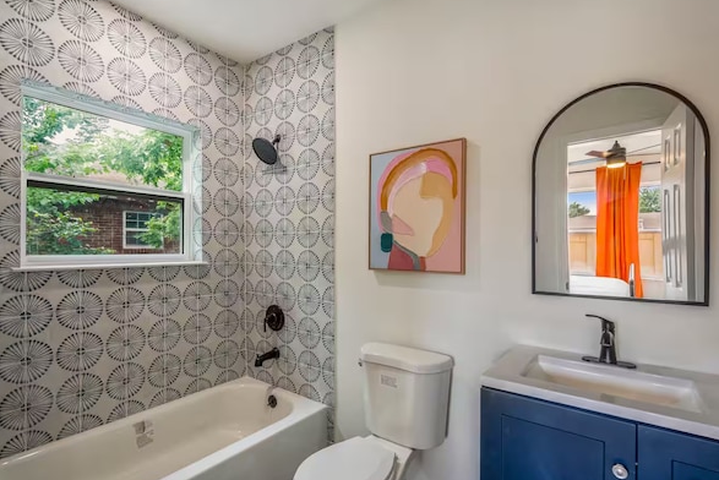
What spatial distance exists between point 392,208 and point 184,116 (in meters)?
1.46

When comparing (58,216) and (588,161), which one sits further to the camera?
(58,216)

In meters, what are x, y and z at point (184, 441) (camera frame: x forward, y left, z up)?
(2.13, 1.05, -1.21)

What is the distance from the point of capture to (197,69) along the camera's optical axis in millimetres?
2334

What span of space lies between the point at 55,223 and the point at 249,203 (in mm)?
1092

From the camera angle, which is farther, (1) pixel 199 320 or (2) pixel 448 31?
(1) pixel 199 320

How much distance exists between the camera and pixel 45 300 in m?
1.67

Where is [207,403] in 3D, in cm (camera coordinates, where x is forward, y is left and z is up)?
(228, 97, -105)

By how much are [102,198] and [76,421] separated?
1165mm

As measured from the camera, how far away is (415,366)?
5.35 feet

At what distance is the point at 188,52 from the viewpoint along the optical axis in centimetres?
228

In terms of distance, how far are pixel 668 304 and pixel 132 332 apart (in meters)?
2.47

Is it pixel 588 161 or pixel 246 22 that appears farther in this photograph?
pixel 246 22

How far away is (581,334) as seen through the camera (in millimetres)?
1442

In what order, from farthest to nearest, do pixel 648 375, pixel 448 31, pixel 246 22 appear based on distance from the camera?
pixel 246 22
pixel 448 31
pixel 648 375

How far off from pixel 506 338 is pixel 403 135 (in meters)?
1.12

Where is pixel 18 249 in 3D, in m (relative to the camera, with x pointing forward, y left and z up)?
(1.61, 1.55, -0.04)

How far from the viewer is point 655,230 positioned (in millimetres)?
1324

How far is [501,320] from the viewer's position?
162cm

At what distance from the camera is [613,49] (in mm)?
1408

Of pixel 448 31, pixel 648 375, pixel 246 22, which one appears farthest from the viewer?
pixel 246 22

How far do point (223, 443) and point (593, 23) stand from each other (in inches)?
114

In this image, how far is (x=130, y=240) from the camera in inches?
83.4
